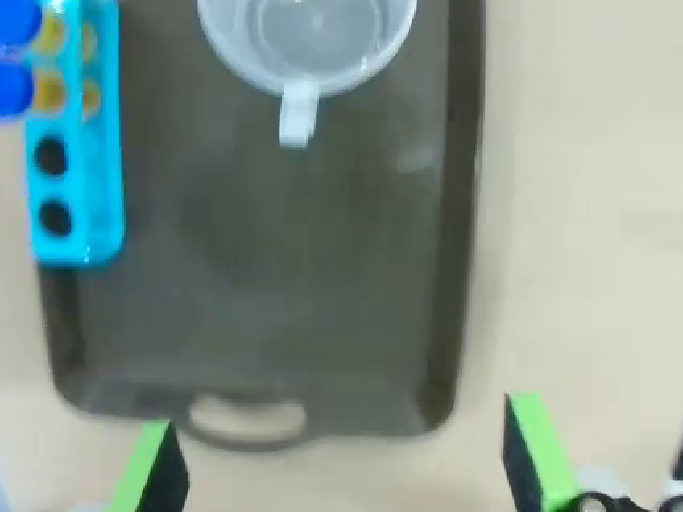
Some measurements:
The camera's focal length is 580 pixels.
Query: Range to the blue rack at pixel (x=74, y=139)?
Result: 30.7 centimetres
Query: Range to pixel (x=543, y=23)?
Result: 34.4 centimetres
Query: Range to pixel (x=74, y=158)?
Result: 31.1 centimetres
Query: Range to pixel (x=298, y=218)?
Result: 37.7 centimetres
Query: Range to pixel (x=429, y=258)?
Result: 38.3 centimetres
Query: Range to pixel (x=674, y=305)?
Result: 39.3 centimetres
